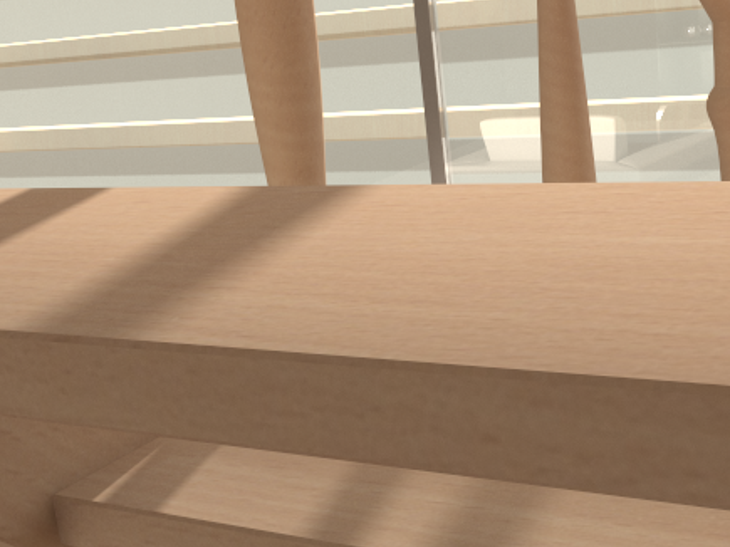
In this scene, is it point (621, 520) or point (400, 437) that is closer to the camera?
point (400, 437)

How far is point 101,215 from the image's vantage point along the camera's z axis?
632 millimetres

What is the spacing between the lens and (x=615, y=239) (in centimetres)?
48

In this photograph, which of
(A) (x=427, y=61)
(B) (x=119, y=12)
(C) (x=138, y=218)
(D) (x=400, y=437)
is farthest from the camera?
(B) (x=119, y=12)

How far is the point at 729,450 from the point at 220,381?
0.14 m

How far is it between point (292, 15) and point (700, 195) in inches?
20.0

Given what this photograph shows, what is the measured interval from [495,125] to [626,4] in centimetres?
50

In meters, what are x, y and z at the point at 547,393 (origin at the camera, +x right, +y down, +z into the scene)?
(0.04, 0.03, 0.36)

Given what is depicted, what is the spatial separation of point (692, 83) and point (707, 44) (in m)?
0.10

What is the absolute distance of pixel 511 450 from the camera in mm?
371

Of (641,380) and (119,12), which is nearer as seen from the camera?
(641,380)

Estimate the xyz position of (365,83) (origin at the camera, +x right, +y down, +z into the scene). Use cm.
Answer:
(-1, -57, 452)

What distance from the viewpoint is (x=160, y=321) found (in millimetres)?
449

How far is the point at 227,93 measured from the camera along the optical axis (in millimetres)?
4797

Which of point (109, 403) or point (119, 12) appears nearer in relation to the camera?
point (109, 403)

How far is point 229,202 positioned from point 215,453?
0.24m

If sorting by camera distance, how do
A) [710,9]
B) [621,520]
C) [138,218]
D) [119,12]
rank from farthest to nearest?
[119,12], [710,9], [621,520], [138,218]

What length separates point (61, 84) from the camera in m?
5.17

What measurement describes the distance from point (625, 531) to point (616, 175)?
3544 mm

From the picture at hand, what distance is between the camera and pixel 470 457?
38 cm

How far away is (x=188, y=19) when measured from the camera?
480 cm

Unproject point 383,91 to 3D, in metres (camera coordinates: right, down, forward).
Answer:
(0.05, -0.54, 4.49)

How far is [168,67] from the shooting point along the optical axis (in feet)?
16.1
